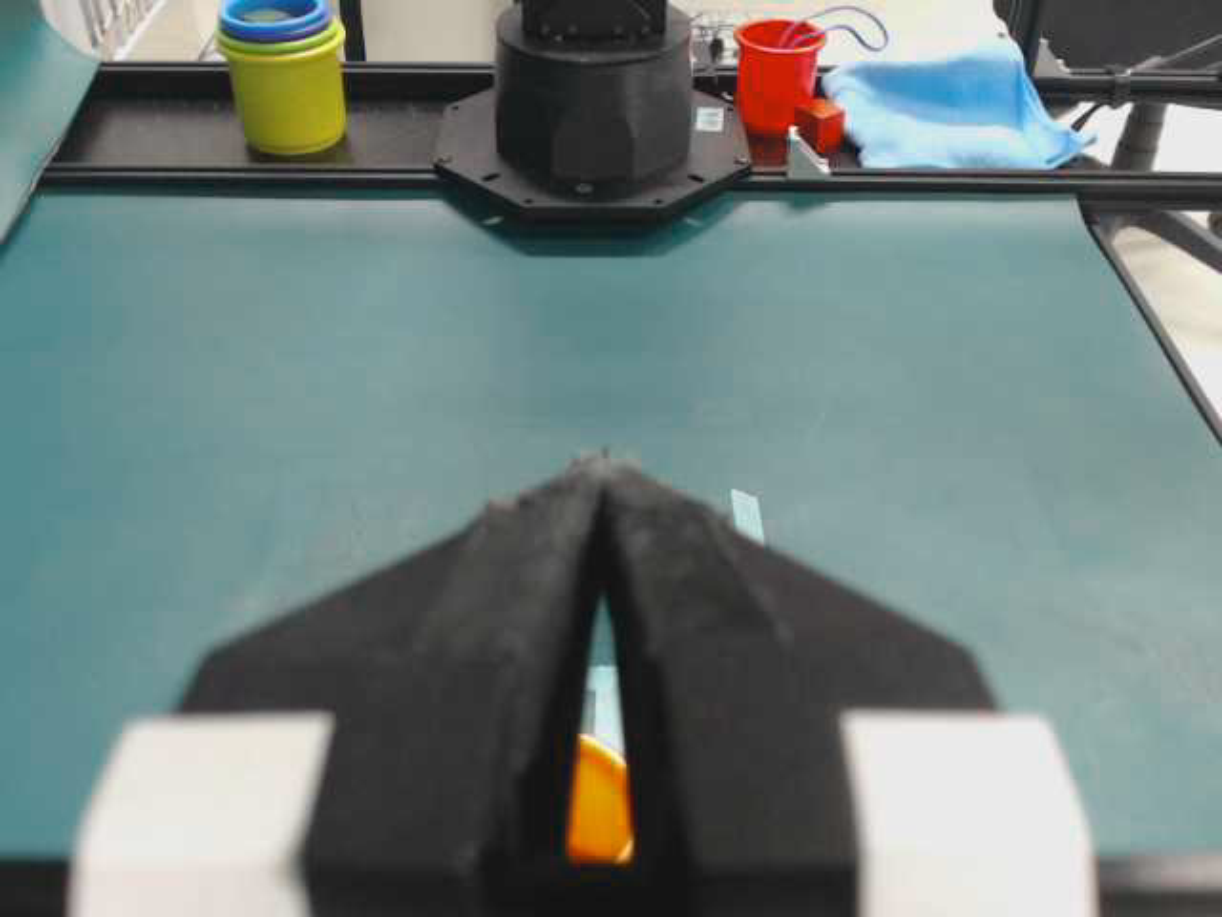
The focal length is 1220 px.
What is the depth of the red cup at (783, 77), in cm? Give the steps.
Real span ≈ 4.7 cm
Edges: (737, 77), (814, 77)
Apparent span = 814 − 737 = 77 px
Depth = focal length × real span / apparent span = 1220 × 4.7 / 77 = 74.5 cm
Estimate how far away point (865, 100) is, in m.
0.787
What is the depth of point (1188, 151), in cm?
131.4
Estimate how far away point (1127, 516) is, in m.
0.506
